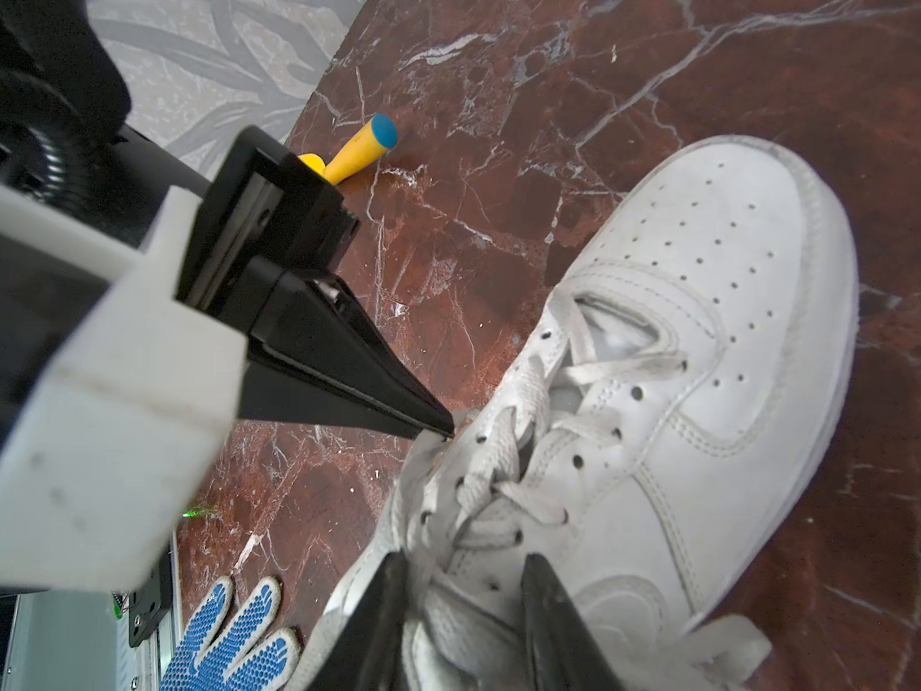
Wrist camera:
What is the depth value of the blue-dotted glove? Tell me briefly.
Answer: 29.9 cm from the camera.
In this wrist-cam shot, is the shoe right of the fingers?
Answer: Yep.
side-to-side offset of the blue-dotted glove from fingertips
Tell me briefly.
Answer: It comes to 18.3 cm left.
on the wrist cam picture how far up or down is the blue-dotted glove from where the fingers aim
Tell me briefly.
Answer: 25.1 cm down in the wrist view.
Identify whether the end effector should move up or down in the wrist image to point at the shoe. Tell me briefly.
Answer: Up from the camera's view.
